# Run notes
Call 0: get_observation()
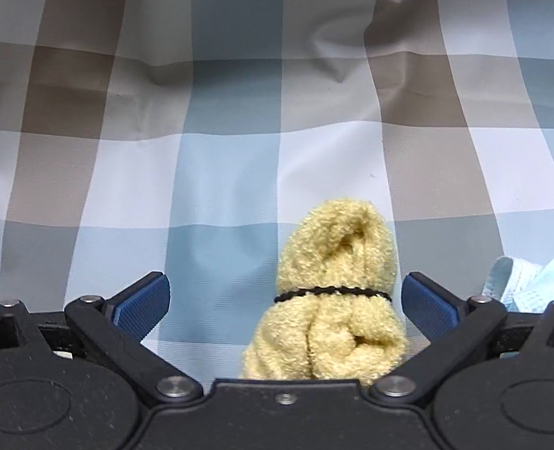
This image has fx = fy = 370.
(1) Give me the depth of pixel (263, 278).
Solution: 0.188 meters
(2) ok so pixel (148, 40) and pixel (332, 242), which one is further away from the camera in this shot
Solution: pixel (148, 40)
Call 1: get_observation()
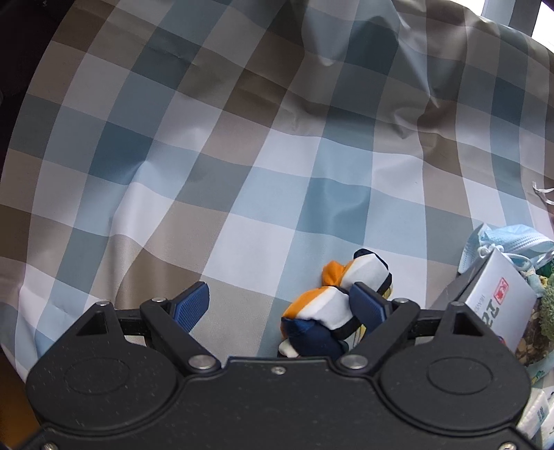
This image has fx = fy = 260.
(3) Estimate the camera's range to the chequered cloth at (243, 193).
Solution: 0.252 meters
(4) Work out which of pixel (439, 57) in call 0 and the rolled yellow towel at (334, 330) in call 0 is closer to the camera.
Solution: the rolled yellow towel at (334, 330) in call 0
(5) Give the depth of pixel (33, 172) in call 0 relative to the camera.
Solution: 0.219 meters
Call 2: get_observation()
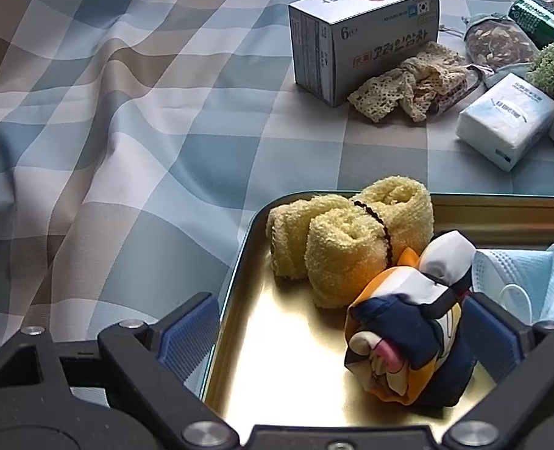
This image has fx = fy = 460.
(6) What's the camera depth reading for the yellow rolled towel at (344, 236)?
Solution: 0.235 meters
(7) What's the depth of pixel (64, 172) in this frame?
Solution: 0.352 meters
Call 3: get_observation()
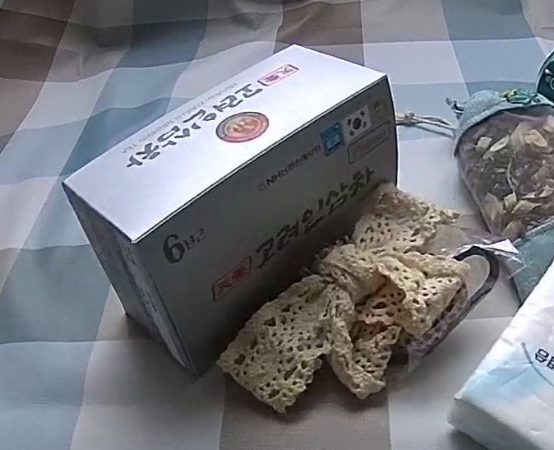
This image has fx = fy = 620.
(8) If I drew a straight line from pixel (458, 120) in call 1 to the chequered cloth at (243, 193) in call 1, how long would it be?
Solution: 0.320 meters
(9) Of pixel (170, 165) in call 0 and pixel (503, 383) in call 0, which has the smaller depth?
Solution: pixel (503, 383) in call 0
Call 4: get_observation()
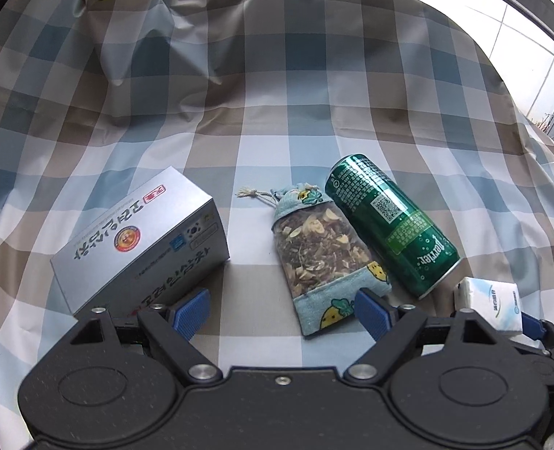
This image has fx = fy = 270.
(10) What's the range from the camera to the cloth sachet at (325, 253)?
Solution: 0.209 meters
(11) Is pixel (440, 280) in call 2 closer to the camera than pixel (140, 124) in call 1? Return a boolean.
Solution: true
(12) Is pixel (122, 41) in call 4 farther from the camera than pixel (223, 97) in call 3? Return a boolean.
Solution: true
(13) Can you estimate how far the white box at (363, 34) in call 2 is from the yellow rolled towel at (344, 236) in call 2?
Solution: 0.181 meters
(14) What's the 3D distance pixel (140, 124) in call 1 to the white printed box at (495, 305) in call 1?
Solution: 0.363 meters
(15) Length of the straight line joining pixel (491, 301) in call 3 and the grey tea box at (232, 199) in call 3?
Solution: 0.117 meters
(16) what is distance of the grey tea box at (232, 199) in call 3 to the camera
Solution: 0.213 meters
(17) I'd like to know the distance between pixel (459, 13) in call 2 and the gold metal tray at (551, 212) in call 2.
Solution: 0.328 meters
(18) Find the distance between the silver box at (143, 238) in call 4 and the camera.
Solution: 0.156 meters
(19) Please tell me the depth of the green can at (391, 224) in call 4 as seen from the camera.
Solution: 0.210 meters
